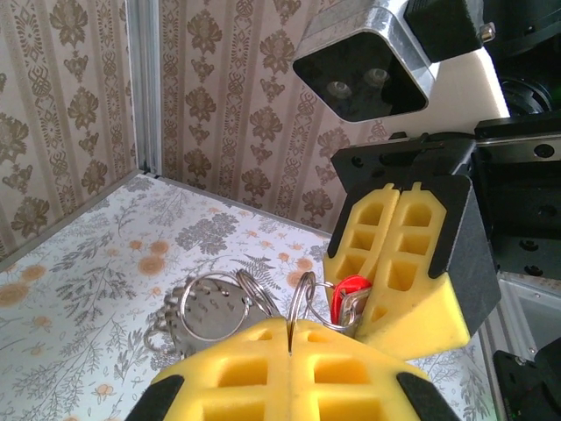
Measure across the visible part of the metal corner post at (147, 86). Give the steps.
Real span ≈ 5.4 cm
Edge pixels: (131, 87), (159, 86)
Span in the image = √((159 − 131)² + (87 − 86)²) = 28 px
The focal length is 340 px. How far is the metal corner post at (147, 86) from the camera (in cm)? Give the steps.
Depth = focal length × real span / span in the image = 340 × 5.4 / 28 = 65.6 cm
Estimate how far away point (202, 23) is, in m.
0.601
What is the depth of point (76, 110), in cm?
56.3
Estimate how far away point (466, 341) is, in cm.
11.8
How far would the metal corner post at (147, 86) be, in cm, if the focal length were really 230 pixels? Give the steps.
Depth = focal length × real span / span in the image = 230 × 5.4 / 28 = 44.4 cm
